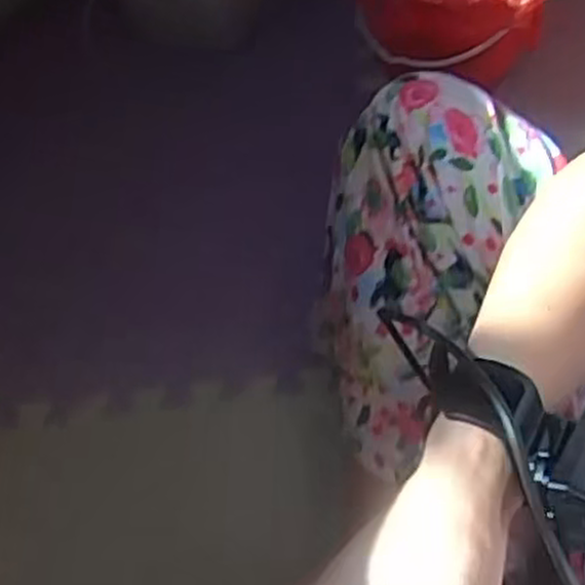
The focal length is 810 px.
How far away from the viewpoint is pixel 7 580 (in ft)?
2.064

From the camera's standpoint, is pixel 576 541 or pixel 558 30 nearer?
pixel 576 541

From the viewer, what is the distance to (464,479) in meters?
0.325

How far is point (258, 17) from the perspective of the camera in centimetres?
81.5

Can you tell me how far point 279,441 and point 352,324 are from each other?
0.129 meters

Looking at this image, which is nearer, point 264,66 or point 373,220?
point 373,220

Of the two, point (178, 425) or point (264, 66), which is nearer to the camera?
point (178, 425)

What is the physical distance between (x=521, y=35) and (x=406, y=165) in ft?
0.843

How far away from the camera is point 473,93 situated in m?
0.553

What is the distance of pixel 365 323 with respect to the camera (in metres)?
0.578

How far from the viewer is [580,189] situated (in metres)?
0.417

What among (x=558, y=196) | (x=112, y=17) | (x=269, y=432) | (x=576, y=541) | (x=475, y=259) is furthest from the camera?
(x=112, y=17)

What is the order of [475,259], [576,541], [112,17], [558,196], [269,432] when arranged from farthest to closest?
[112,17] > [269,432] > [475,259] > [558,196] > [576,541]

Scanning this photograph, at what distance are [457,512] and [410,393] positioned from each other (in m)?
0.256

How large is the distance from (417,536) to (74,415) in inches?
17.70

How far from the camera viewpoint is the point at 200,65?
85.2 cm

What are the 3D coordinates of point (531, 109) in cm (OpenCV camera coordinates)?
(25.5, -19.5, 83.4)

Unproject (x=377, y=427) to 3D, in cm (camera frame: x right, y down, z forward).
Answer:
(6.0, 9.3, 57.9)

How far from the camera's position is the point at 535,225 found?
1.400 ft

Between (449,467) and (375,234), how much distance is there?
0.263 m

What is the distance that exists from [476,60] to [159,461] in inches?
17.31

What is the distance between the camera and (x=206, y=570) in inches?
24.69

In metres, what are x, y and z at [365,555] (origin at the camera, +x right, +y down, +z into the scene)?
(0.028, 0.097, 0.318)
